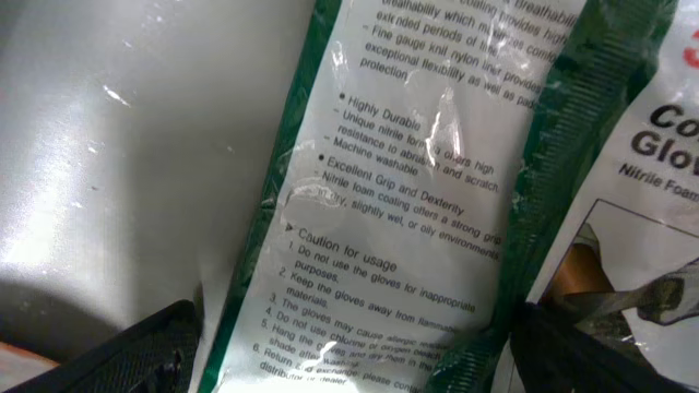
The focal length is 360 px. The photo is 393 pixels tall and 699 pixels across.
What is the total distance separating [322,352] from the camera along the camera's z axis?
0.095 meters

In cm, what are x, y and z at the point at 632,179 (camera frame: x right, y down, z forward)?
(6.7, -0.4, 8.4)

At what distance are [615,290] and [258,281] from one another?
0.298ft

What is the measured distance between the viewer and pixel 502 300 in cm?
9.1

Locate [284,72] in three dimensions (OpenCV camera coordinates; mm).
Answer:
(-18, -32, 91)

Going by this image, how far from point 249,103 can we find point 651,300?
4.49 inches

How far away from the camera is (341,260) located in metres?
0.090

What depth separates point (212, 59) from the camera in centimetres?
9.0

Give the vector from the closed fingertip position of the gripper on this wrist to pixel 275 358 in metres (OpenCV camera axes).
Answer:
(-0.020, 0.010, 0.001)

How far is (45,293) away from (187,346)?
0.135 feet

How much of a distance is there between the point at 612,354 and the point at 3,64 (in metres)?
0.141

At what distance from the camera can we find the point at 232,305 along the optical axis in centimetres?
9.6

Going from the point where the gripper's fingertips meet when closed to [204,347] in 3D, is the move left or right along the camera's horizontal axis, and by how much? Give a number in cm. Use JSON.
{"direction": "left", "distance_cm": 4.0}

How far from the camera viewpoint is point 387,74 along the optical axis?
0.083 m

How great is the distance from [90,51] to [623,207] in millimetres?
136

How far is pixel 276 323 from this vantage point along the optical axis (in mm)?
94

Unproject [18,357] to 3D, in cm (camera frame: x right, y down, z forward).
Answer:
(-8.8, 4.2, 9.2)

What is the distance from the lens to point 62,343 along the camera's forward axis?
0.097m

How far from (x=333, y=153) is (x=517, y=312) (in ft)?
0.203

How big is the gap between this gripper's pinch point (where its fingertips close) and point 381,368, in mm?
16

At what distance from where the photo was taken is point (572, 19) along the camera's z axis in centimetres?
8.0
